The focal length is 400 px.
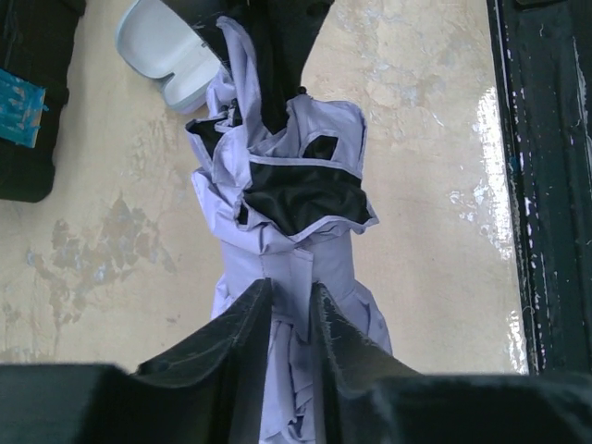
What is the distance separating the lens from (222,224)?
5.80 inches

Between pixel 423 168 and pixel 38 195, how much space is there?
1.489 ft

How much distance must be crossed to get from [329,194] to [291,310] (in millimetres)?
44

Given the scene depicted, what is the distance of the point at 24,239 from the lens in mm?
509

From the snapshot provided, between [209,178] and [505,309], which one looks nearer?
[209,178]

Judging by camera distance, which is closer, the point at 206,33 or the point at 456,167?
the point at 206,33

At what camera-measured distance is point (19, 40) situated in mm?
413

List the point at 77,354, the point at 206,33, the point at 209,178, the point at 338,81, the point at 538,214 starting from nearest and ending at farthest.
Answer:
the point at 206,33
the point at 209,178
the point at 538,214
the point at 338,81
the point at 77,354

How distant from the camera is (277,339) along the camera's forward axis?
0.470 feet

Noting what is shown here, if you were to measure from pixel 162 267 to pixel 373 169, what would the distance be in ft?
0.86

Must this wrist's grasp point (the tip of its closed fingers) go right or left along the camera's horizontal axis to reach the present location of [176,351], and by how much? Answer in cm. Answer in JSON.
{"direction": "left", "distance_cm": 2.3}

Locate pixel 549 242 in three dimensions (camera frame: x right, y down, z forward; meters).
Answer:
(0.247, 0.020, 0.376)

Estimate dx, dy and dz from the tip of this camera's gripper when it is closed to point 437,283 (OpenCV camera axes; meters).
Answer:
(0.146, 0.037, 0.250)

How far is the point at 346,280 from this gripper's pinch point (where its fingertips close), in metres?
0.02

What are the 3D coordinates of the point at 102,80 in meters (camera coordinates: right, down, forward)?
(-0.243, -0.177, 0.508)

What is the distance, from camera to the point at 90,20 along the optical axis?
0.52 metres

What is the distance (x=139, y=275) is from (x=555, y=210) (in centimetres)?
45.1

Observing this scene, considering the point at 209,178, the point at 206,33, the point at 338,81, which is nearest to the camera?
the point at 206,33

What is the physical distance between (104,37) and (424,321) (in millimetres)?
515

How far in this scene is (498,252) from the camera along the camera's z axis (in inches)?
15.30

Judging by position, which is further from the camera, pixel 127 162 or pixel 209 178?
pixel 127 162

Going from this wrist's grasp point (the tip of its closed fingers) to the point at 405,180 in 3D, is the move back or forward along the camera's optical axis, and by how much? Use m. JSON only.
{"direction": "forward", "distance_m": 0.267}

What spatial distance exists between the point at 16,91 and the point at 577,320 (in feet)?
1.96

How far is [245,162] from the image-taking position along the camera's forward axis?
5.48 inches

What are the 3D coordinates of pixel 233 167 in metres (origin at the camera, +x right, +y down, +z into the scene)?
(-0.022, -0.019, 0.144)

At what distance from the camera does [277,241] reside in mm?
134

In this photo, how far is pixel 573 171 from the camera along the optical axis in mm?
375
